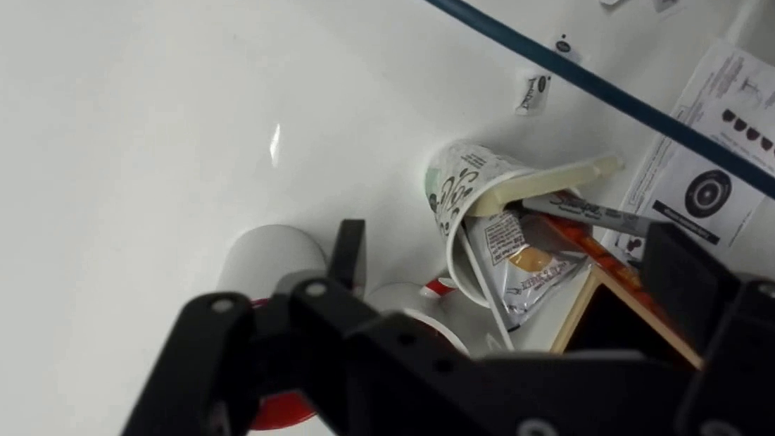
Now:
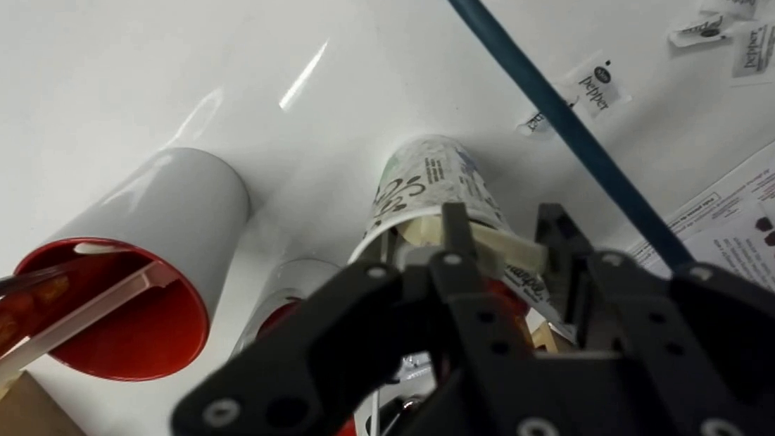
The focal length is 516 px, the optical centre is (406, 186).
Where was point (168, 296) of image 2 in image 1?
hidden
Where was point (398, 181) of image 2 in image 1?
[451, 179]
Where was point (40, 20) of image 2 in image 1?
[115, 164]
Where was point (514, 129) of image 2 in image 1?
[513, 113]
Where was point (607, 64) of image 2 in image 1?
[563, 37]
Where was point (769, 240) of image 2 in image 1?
[737, 127]
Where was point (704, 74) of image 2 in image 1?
[637, 18]
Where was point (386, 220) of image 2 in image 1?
[462, 205]
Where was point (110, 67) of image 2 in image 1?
[180, 182]
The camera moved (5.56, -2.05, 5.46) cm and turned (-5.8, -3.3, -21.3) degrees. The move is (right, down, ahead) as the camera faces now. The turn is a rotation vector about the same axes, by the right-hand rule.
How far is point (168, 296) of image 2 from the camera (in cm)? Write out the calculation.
Match in image 1: hidden, so can't triangulate
Depth by eye ≈ 29.9 cm
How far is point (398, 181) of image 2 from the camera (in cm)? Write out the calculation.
Match in image 1: (451, 179)
Lens distortion: small
With the camera's turn undone = (451, 179) rotated by (5.8, 3.3, 21.3) degrees = (490, 150)
Parallax in x = 490 - 398 = 92 px
Pixels from centre = 490 - 406 = 84 px
Depth = (focal length × move right - pixels from centre × move ahead) / parallax = (516 × 5.56 - 84 × 5.46) / 92 = (2868.96 - 458.64) / 92 = 2410.32 / 92 = 26.2 cm
